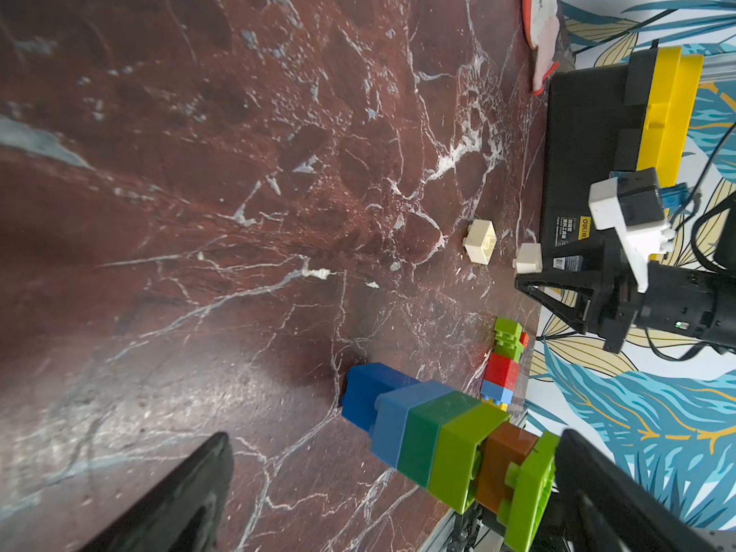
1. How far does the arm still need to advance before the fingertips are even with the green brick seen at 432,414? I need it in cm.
About 5.9 cm.
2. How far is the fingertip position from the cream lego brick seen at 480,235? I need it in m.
About 0.269 m.
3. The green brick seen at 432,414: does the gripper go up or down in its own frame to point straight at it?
Down.
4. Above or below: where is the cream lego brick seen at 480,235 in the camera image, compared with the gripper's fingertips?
Above.
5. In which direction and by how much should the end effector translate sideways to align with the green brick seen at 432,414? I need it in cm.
Right 2.0 cm.
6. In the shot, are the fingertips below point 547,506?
No.
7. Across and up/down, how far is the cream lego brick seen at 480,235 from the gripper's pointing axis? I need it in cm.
Right 9.0 cm, down 4.6 cm.
